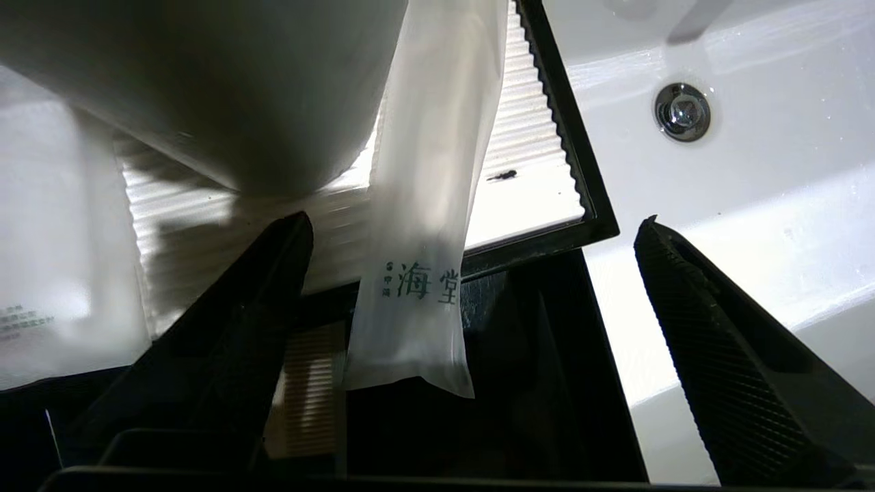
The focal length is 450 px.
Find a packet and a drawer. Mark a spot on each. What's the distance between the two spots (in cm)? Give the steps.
Packet: pixel (424, 225), depth ≈ 12.0 cm
Drawer: pixel (547, 356), depth ≈ 18.8 cm
Difference across the image ≈ 7.2 cm
Depth difference = 18.8 − 12.0 = 6.8 cm
Straight-line distance = √(difference across the image² + depth difference²) = √(7.2² + 6.8²) = 9.9 cm
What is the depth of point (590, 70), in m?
0.376
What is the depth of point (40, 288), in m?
0.109
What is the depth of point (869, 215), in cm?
40.8
